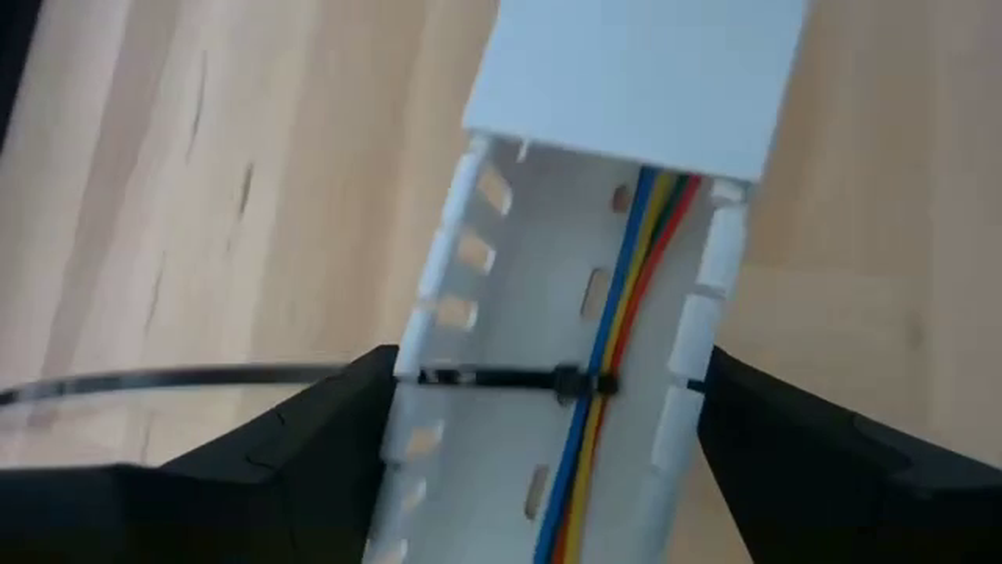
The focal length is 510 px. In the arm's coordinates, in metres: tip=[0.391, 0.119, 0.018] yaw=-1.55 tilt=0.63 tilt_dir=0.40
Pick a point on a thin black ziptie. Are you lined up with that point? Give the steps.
Thin black ziptie: at (468, 378)
Where the gripper would land if it went straight down: (555, 377)
Error right in the picture ≈ -0.017 m
Error up in the picture ≈ -0.001 m
Picture right, in the arm's axes = (cos(yaw), sin(yaw)) = (cos(-1.55), sin(-1.55)) = (0.021, -1.000)
Picture up, in the arm's axes = (-sin(yaw), cos(yaw)) = (1.000, 0.021)
Move = error right * picture right + error up * picture up = -0.017 * (0.021, -1.000) + (-0.001) * (1.000, 0.021) = (-0.001, 0.017) m
Goal = tip + move = (0.391, 0.119) + (-0.001, 0.017) = (0.390, 0.136) m
Distance to move = sqrt((-0.001)^2 + 0.017^2) = 0.017 m
Lined up (within 0.02 m)? 0.017 < 0.02, so yes
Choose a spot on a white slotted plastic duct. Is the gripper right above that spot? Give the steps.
White slotted plastic duct: at (517, 314)
Where the gripper would land if it went straight down: (555, 377)
Error right in the picture ≈ -0.008 m
Error up in the picture ≈ 0.014 m
Picture right, in the arm's axes = (cos(yaw), sin(yaw)) = (cos(-1.55), sin(-1.55)) = (0.021, -1.000)
Picture up, in the arm's axes = (-sin(yaw), cos(yaw)) = (1.000, 0.021)
Move = error right * picture right + error up * picture up = -0.008 * (0.021, -1.000) + 0.014 * (1.000, 0.021) = (0.014, 0.008) m
Goal = tip + move = (0.391, 0.119) + (0.014, 0.008) = (0.405, 0.127) m
Distance to move = sqrt(0.014^2 + 0.008^2) = 0.016 m
Lined up (within 0.02 m)? 0.016 < 0.02, so yes
